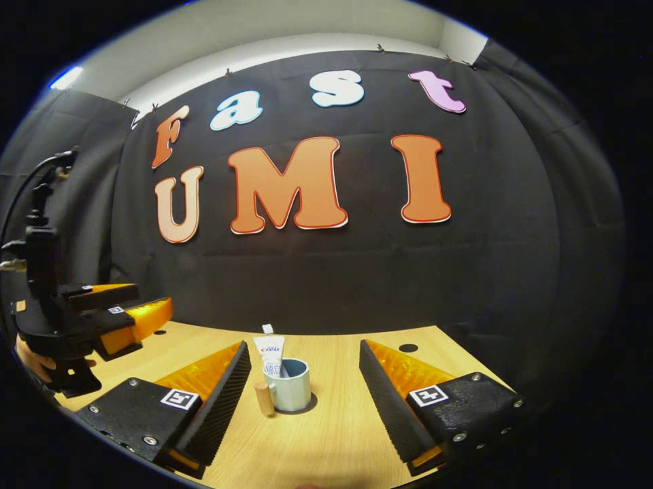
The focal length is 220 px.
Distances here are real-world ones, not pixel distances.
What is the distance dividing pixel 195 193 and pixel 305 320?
2.104 ft

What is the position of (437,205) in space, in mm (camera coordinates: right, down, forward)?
(321, -128, 563)

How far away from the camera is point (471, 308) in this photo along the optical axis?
22.26 inches

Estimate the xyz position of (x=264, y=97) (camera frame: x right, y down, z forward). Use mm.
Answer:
(-207, -634, 617)

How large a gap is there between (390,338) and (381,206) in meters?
0.428

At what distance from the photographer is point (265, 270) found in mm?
656

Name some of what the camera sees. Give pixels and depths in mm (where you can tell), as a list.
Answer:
- desk [339, 435]
- toothpaste [271, 355]: 293 mm
- cup [293, 385]: 268 mm

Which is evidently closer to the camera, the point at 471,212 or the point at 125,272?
the point at 471,212

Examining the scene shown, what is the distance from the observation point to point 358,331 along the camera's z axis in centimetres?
62.4

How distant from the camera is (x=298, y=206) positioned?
625mm

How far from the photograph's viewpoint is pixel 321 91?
588 millimetres

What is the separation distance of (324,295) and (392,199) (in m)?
0.374

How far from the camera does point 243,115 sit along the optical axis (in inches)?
24.95

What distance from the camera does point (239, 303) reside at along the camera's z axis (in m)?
0.676

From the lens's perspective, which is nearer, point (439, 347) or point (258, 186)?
point (439, 347)

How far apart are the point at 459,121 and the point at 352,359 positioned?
0.886m

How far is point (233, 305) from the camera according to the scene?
680 millimetres

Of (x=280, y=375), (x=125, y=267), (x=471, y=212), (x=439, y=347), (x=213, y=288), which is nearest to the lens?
(x=280, y=375)
